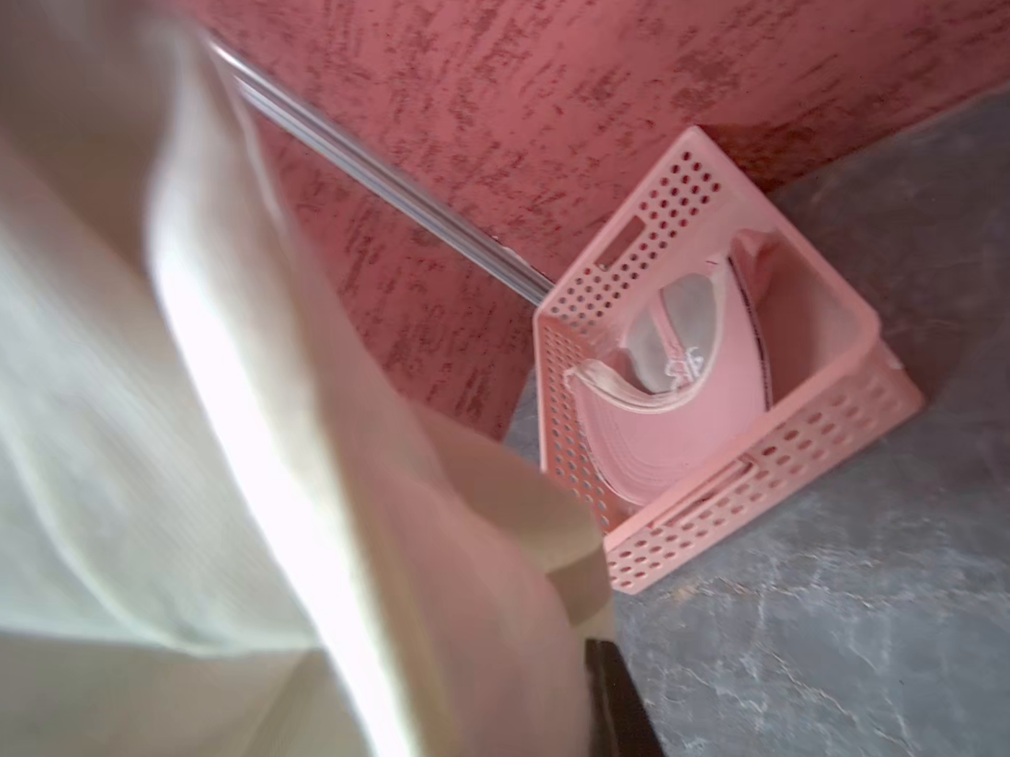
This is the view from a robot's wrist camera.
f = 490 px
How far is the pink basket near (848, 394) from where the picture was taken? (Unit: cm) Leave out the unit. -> 25.3
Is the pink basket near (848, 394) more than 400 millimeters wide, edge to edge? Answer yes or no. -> No.
